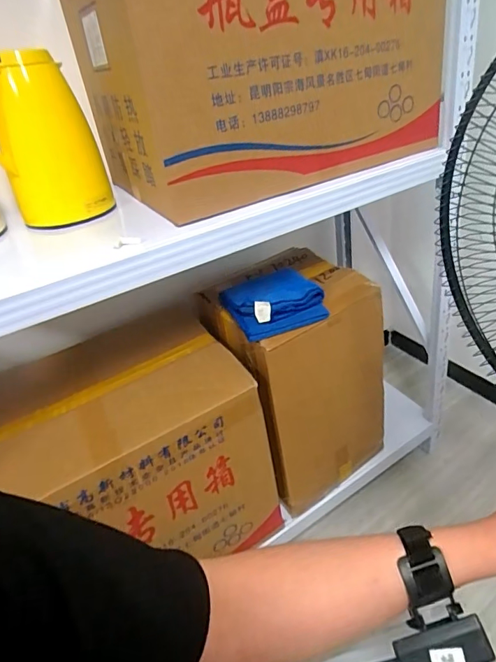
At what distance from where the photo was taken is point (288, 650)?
34.8cm

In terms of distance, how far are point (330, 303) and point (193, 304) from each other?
334mm

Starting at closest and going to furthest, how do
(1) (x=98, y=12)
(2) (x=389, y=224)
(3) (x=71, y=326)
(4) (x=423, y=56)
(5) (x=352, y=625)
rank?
1. (5) (x=352, y=625)
2. (1) (x=98, y=12)
3. (4) (x=423, y=56)
4. (3) (x=71, y=326)
5. (2) (x=389, y=224)

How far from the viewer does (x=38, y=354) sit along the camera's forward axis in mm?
1000

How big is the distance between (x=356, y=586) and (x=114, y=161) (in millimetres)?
788

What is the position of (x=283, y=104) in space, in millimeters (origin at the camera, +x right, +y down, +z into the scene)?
(55, -350, 638)

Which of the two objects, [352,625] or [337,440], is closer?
[352,625]

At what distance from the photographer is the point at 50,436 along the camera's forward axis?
0.82 meters

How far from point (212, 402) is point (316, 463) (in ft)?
1.24

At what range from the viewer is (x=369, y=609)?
0.35m

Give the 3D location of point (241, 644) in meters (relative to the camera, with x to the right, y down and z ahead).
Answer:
(-0.003, 0.219, 0.341)

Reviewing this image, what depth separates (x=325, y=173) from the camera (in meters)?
0.74

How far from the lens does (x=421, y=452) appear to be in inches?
53.15

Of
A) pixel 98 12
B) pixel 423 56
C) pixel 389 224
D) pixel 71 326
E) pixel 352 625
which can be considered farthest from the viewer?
pixel 389 224

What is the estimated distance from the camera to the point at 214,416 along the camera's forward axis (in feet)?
2.71

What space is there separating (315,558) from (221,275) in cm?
73.3

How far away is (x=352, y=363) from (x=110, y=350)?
541 millimetres

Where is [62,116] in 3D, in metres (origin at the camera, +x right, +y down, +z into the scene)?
(-0.314, -0.364, 0.727)

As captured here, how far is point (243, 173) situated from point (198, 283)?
1.295ft

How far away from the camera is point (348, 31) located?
0.64 metres

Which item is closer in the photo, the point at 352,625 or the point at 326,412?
the point at 352,625

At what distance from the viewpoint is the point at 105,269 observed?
0.60m

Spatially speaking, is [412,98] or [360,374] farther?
[360,374]
